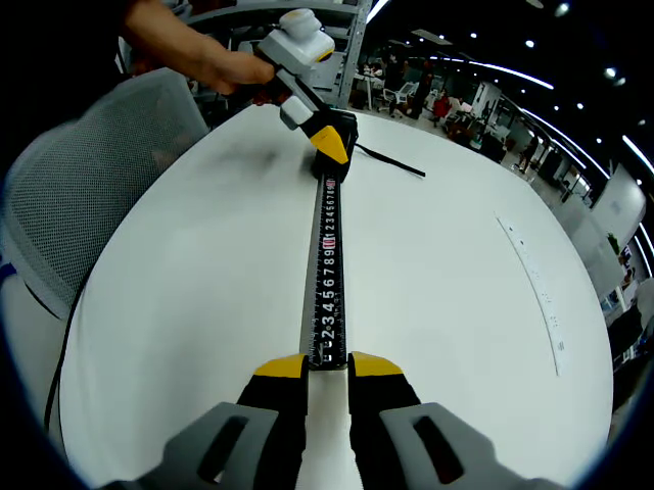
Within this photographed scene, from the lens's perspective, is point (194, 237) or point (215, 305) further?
point (194, 237)

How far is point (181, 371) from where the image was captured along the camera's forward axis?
0.106 m

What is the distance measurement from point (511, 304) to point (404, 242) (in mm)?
165

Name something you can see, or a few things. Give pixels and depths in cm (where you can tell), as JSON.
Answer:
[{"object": "blade", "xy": [327, 276], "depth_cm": 16.7}, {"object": "case", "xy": [347, 128], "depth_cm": 23.1}, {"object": "grey mesh chair", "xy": [91, 174]}]

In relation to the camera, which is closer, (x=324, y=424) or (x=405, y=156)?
(x=324, y=424)

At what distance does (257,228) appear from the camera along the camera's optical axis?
201 millimetres

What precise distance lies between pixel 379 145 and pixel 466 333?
37.7 cm

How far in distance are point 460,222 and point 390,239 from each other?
0.453 feet

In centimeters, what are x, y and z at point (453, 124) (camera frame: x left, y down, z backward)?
(-257.5, -270.4, -344.4)

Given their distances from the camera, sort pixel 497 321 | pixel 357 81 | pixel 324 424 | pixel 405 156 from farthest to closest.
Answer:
pixel 357 81, pixel 405 156, pixel 497 321, pixel 324 424

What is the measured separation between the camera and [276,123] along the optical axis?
0.407 metres

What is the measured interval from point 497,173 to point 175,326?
86.1cm

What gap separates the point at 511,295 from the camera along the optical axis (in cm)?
20.0

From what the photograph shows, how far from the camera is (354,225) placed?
225mm

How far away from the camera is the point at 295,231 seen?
0.206 m

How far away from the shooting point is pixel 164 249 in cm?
16.4

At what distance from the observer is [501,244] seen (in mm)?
264

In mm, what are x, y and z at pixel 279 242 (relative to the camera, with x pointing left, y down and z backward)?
(47, -9, -194)
